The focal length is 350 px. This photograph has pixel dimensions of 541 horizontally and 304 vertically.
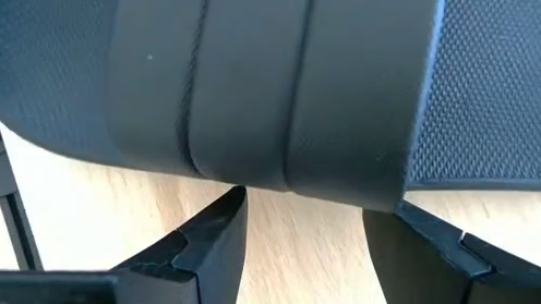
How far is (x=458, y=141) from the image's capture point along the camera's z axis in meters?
0.114

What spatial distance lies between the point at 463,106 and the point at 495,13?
3.5 cm

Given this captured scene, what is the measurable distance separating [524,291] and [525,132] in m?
0.094

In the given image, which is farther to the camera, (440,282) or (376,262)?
(376,262)

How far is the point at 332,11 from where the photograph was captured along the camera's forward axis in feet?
0.235

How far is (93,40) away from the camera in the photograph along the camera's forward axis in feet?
0.415

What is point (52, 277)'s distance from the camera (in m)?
0.035

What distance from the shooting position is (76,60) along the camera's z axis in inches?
4.96

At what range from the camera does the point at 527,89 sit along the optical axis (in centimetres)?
11.7

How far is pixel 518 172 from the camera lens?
0.373ft

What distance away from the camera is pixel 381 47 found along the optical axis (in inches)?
2.73

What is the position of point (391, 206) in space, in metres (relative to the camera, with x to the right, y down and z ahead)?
(0.026, 0.012, 0.077)

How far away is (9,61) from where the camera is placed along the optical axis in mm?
127

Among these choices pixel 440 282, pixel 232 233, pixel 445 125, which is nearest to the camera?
pixel 440 282

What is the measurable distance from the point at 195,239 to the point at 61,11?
0.111m

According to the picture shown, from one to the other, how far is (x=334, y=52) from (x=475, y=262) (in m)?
0.046

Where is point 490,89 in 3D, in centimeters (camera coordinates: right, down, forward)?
(7.3, -2.1, 11.7)

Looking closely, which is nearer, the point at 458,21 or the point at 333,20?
the point at 333,20

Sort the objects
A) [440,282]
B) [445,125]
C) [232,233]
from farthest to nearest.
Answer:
[445,125], [232,233], [440,282]

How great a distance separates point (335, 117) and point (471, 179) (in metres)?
0.066

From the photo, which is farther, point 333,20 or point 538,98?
point 538,98

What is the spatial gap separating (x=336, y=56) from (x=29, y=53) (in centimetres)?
11.8

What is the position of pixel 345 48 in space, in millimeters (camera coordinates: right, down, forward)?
(15, -21, 72)
